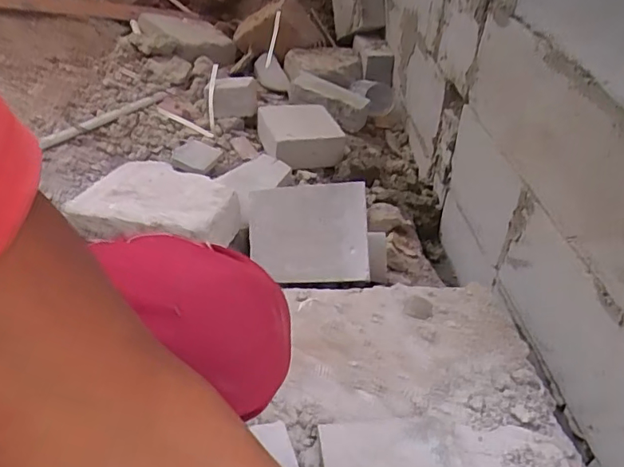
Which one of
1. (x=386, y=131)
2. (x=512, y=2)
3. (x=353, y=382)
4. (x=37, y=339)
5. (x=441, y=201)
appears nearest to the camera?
(x=37, y=339)

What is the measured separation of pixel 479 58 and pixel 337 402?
65.5cm

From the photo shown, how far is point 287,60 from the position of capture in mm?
1305

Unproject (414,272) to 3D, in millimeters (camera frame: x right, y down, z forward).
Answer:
(191, 73, 995)

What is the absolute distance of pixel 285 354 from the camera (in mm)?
380

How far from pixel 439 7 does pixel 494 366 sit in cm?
68.2

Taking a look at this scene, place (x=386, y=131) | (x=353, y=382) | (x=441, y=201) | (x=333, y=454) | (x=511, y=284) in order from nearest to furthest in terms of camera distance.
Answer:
1. (x=333, y=454)
2. (x=353, y=382)
3. (x=511, y=284)
4. (x=441, y=201)
5. (x=386, y=131)

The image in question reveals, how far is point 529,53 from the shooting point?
0.78 m

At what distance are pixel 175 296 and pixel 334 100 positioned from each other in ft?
3.00

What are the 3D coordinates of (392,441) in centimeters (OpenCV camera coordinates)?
(8.7, 22.6, 58.3)

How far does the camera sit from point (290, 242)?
33.27 inches

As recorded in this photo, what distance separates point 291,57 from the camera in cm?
130.3

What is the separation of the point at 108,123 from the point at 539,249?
87.2 centimetres

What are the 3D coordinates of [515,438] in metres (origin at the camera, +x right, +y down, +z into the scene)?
(0.240, 0.243, 0.633)

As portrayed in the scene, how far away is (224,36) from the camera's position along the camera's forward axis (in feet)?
4.33

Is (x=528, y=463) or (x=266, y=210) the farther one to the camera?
(x=266, y=210)

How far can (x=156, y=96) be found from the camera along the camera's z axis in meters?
1.21

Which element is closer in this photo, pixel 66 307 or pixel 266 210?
pixel 66 307

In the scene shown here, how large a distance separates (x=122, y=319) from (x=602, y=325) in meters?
0.64

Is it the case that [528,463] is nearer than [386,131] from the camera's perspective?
Yes

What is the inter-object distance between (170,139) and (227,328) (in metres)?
0.85

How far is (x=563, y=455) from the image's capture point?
63.0cm

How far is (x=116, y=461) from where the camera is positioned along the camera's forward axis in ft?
0.68
